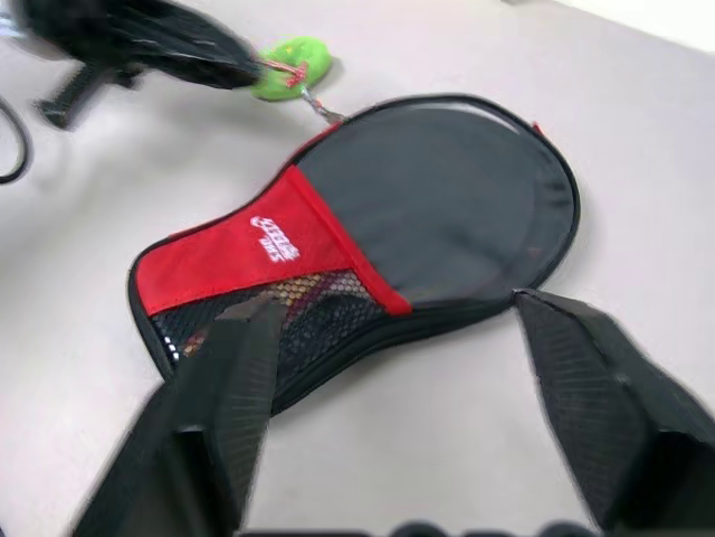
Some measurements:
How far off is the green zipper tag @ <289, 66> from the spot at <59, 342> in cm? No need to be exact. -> About 25 cm, straight-line.
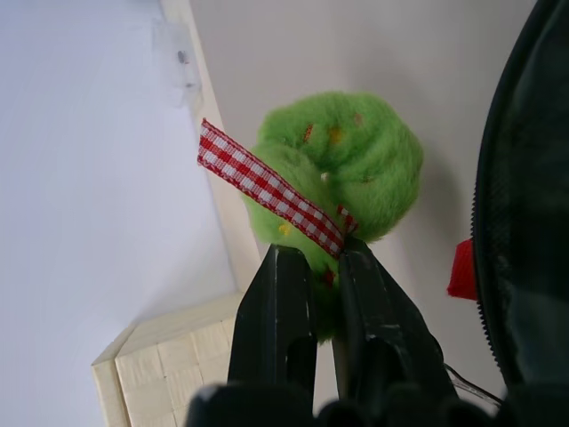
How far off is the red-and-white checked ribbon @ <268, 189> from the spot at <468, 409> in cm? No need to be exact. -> About 5 cm, straight-line.
